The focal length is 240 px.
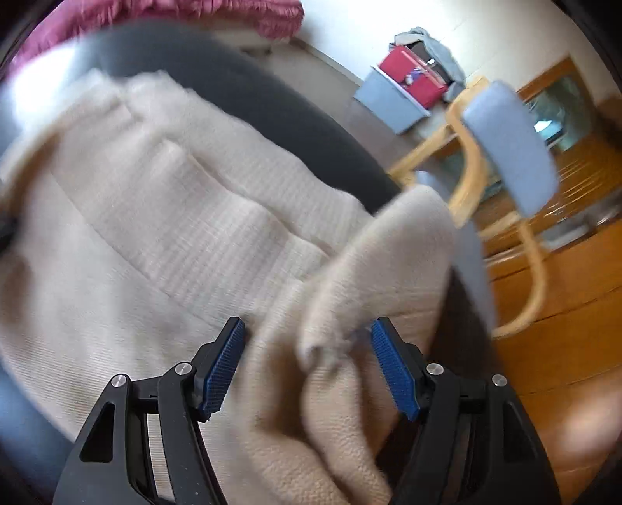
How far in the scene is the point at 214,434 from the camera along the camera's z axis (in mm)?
94

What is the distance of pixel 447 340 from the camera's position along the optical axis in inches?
9.88

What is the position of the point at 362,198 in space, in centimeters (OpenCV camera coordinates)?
(6.5, -6.8, 26.1)

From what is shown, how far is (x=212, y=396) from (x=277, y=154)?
0.20m

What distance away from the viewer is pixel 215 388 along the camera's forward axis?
0.227ft

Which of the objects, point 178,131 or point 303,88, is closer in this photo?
point 178,131

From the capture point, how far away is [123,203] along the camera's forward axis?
0.379ft

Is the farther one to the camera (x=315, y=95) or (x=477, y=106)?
(x=315, y=95)

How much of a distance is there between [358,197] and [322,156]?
2.52 inches

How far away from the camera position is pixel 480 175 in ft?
1.00

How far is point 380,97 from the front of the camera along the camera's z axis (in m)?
1.51

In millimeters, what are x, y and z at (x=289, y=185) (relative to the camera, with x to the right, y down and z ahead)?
(-13, -59, 186)

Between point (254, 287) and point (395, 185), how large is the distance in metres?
0.26

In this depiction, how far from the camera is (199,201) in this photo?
0.14 metres

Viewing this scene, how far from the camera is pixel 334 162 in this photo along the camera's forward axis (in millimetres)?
262

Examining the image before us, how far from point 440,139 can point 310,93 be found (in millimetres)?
1167
